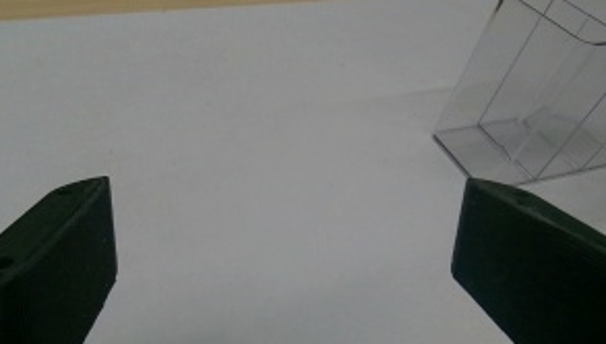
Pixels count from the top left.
Query: Of the organiser at pixel column 563, row 83 and the point at column 236, row 59, which is a longer way from the camera?
Result: the point at column 236, row 59
Query: Give me the range from the camera to the point at column 13, row 13.
Result: 37.2 centimeters
Query: What is the depth value of the point at column 135, row 210?
Result: 23.3 centimeters
Query: The point at column 209, row 154 and the point at column 441, row 324: which is further from the camera?
Result: the point at column 209, row 154
Query: Give the depth of the point at column 391, row 179 relative to the camera.
Result: 28.8 centimeters
Query: Quick check: how far is the organiser at pixel column 563, row 83 from the point at column 391, row 179?
Result: 10.1 centimeters
